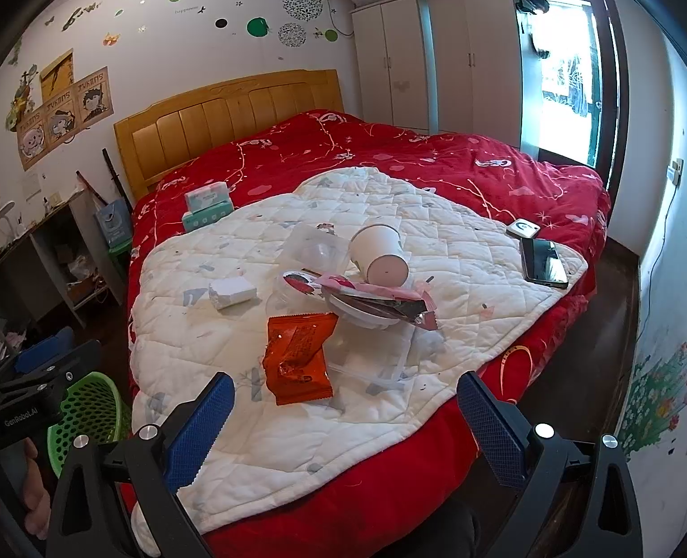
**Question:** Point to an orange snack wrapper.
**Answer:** (300, 358)

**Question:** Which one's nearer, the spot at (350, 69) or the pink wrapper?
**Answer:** pink wrapper

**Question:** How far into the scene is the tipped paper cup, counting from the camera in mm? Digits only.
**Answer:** 322

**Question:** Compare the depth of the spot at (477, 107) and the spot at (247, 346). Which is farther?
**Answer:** spot at (477, 107)

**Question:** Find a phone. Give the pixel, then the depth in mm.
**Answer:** (544, 261), 385 mm

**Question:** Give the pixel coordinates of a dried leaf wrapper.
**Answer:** Not in this picture.

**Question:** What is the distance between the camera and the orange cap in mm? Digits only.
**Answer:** Orange cap not visible.

